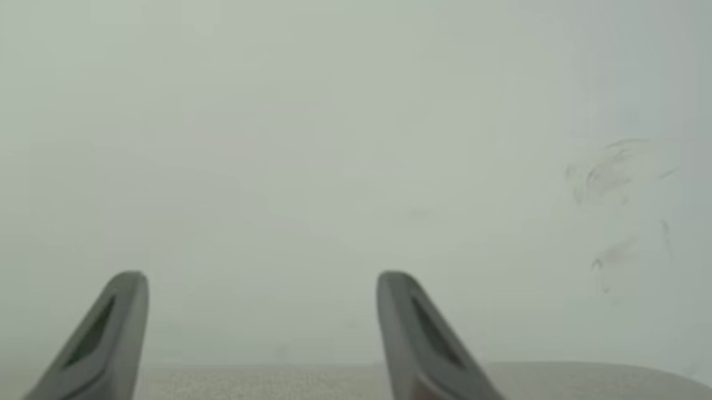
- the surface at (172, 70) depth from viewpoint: 56 centimeters
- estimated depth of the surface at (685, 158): 65 centimeters
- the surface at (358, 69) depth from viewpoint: 59 centimeters
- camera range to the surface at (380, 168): 61 centimeters
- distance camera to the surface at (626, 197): 65 centimeters
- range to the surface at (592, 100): 62 centimeters
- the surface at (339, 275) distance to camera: 64 centimeters
